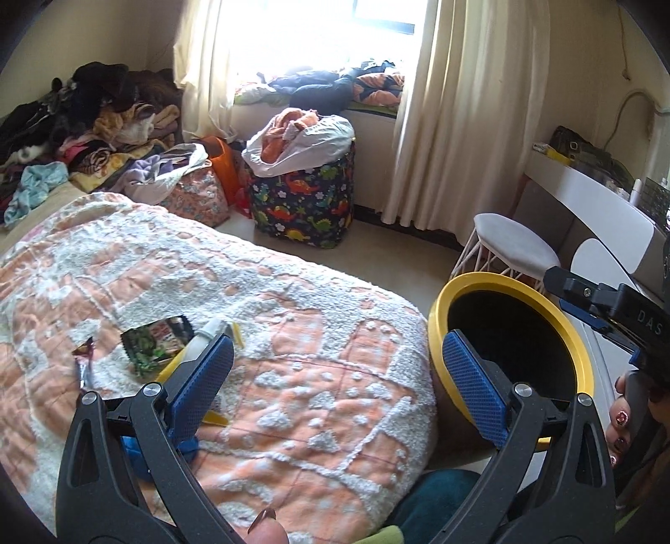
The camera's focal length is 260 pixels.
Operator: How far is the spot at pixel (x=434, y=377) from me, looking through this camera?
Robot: 9.5 inches
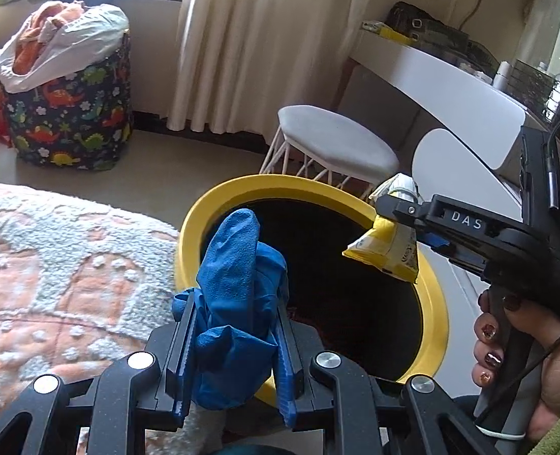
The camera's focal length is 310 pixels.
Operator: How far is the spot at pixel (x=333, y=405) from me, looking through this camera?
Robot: 2.6 inches
